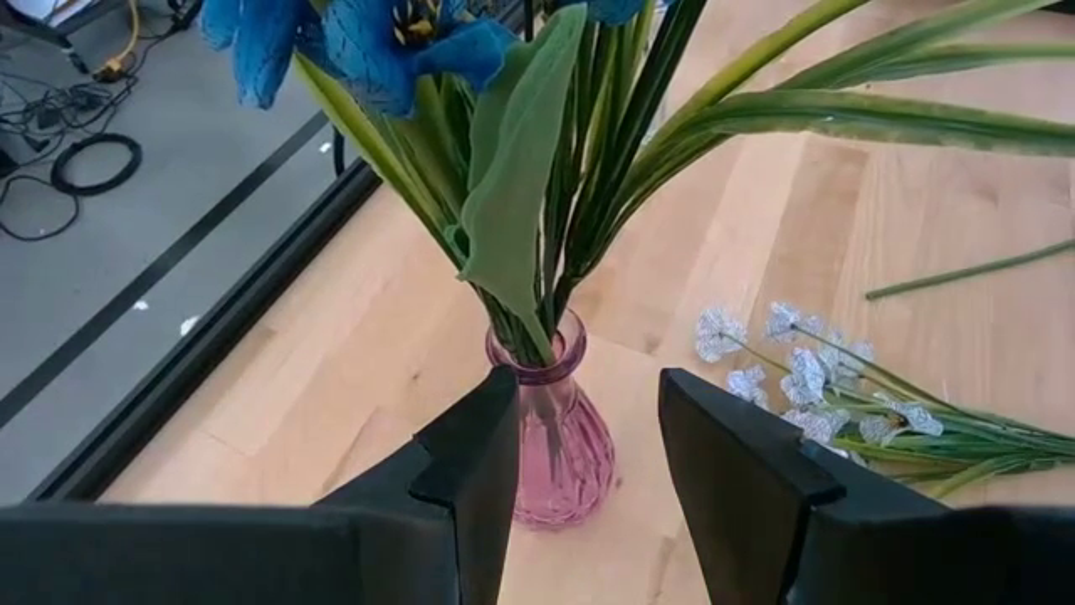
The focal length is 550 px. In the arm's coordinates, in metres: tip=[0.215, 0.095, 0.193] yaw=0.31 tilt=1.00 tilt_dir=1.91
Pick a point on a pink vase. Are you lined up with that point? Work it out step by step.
Pink vase: at (565, 501)
Going straight down, the gripper lands at: (580, 592)
Error right in the picture ≈ -0.006 m
Error up in the picture ≈ 0.033 m
Picture right, in the arm's axes = (cos(yaw), sin(yaw)) = (cos(0.31), sin(0.31)) = (0.952, 0.305)
Picture up, in the arm's axes = (-sin(yaw), cos(yaw)) = (-0.305, 0.952)
Move = error right × picture right + error up × picture up = -0.006 × (0.952, 0.305) + 0.033 × (-0.305, 0.952) = (-0.016, 0.030) m
Goal = tip + move = (0.215, 0.095) + (-0.016, 0.030) = (0.199, 0.125) m
Length of the move = √((-0.016)² + 0.030²) = 0.034 m
Lined up (within 0.02 m)? 0.034 ≥ 0.02, so no
